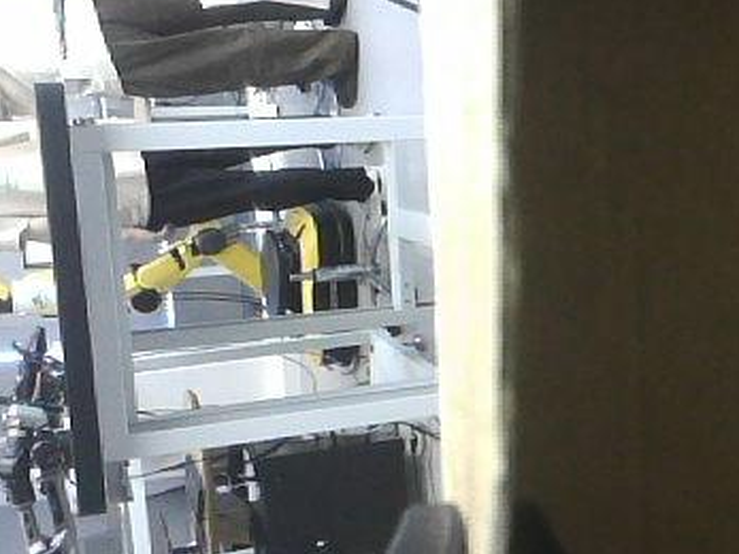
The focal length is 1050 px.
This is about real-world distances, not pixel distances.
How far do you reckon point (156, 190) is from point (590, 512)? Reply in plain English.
Between point (156, 190) and point (590, 512), the distance is 9.6ft.
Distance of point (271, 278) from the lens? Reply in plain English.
Point (271, 278) has a depth from the camera of 10.6ft.
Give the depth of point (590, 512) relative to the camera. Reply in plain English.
The distance between the camera and point (590, 512) comes out to 0.3ft.
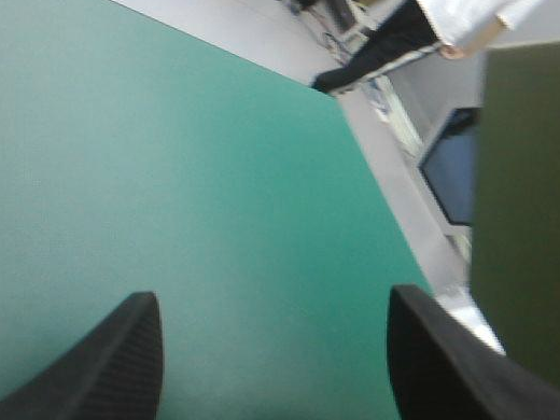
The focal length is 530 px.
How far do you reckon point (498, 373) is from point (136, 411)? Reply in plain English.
Between point (498, 373) and point (136, 411), the distance is 0.2ft.
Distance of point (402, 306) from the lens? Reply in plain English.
Point (402, 306) has a depth from the camera of 0.4ft.
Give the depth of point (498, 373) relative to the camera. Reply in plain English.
The distance between the camera and point (498, 373) comes out to 0.3ft.
